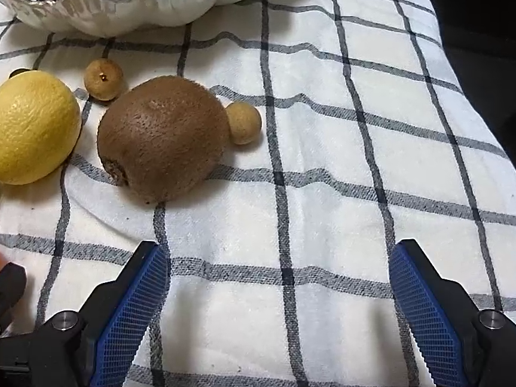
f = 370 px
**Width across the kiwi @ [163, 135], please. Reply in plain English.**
Close to 2.4 inches.

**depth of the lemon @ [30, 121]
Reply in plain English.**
It's 5.7 inches away.

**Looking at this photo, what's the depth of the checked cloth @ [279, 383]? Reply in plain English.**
It's about 5.2 inches away.

